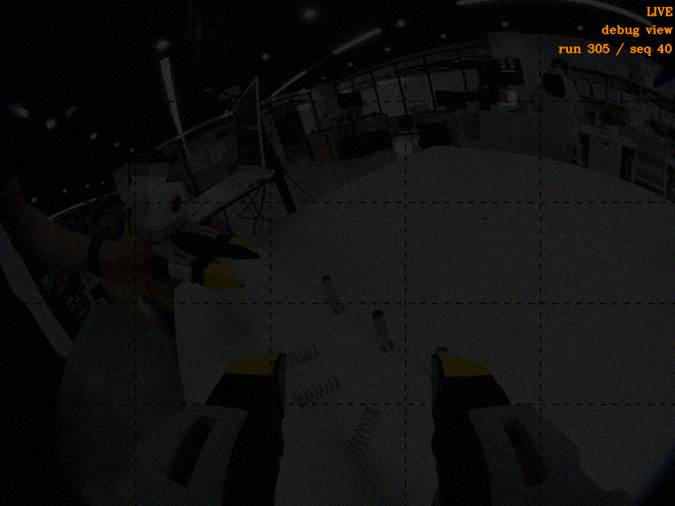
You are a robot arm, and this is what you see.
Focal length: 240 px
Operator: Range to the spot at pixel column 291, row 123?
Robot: 536.3 cm.
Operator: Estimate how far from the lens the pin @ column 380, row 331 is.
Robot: 22.7 cm.
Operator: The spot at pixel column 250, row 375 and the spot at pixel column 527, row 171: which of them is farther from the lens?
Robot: The spot at pixel column 527, row 171.
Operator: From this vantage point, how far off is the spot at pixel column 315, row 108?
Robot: 531.5 cm.
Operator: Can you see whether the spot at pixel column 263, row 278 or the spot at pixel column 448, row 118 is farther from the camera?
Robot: The spot at pixel column 448, row 118.
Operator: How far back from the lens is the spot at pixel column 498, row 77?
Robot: 173.7 cm.
